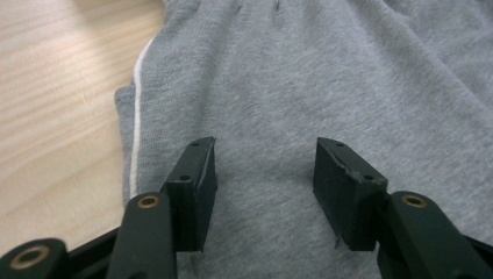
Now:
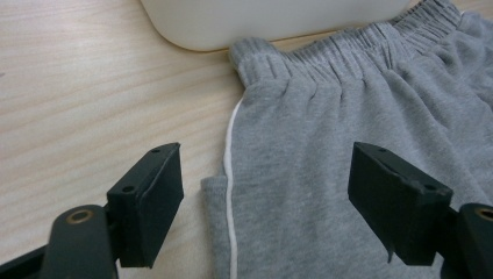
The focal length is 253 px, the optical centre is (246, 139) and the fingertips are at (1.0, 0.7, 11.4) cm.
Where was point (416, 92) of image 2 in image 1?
out of view
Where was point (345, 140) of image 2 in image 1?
[284, 46]
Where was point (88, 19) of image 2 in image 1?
out of view
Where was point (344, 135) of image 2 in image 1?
[283, 42]
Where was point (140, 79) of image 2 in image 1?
[66, 13]
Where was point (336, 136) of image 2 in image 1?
[273, 44]
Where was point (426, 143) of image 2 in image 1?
[380, 34]
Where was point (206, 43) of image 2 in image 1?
out of view
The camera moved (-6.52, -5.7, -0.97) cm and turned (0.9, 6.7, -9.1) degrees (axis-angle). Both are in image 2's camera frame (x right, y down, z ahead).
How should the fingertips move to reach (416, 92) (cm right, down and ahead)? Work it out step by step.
In image 1: out of view, so can't triangulate
Estimated depth ~ 18.2 cm
Right of the camera ~ 12.4 cm
Down from the camera ~ -3.4 cm
From the fingertips = (right, down, depth) - fingertips = (12.4, -3.4, 18.2) - (1.0, 0.7, 11.4) = (11.4, -4.1, 6.8) cm
If I closed now, would that point be between the fingertips? no
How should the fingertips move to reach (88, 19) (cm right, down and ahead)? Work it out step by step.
In image 1: out of view, so can't triangulate
Estimated depth ~ 17.2 cm
Right of the camera ~ -10.8 cm
Down from the camera ~ -8.3 cm
From the fingertips = (right, down, depth) - fingertips = (-10.8, -8.3, 17.2) - (1.0, 0.7, 11.4) = (-11.8, -9.0, 5.8) cm
If I closed now, would that point be between the fingertips? no
